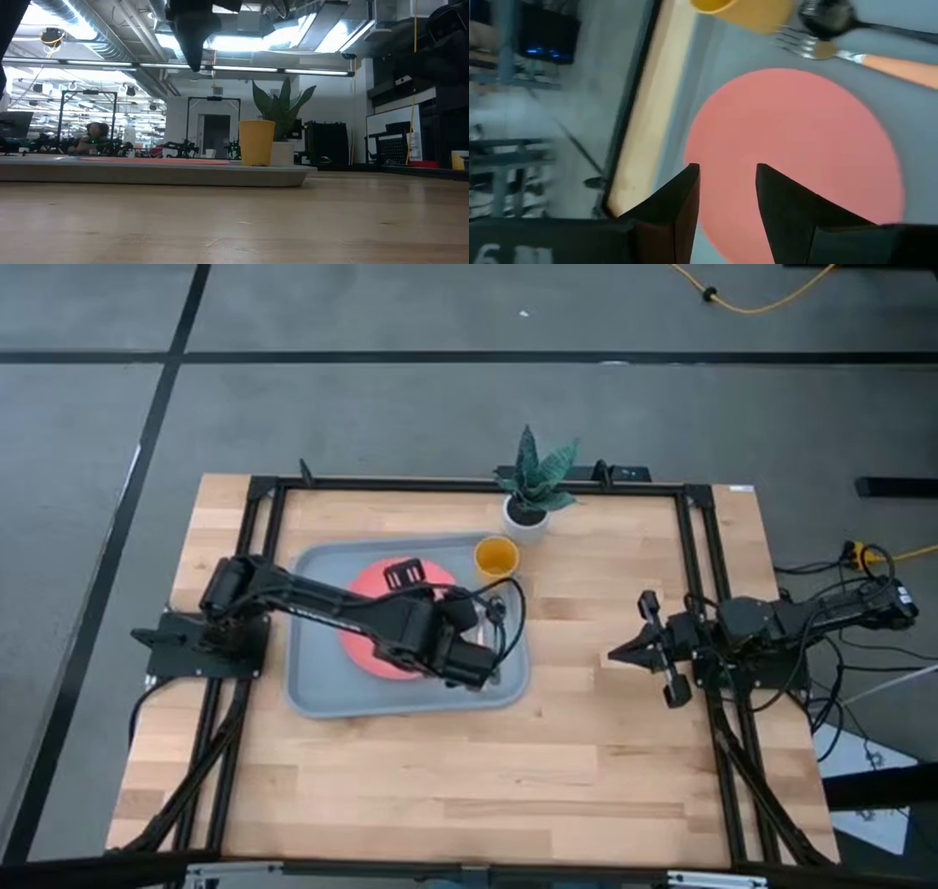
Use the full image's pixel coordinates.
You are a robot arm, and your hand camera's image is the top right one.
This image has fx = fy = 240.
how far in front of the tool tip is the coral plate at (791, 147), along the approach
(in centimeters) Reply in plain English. About 15.4 centimeters.
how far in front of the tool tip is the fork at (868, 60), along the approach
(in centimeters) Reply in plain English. About 13.5 centimeters.
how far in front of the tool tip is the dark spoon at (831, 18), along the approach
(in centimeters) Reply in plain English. About 16.5 centimeters.
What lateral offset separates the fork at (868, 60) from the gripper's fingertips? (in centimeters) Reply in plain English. 14.2 centimeters to the right, more or less.
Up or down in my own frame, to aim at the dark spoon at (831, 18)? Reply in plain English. In the picture, up.
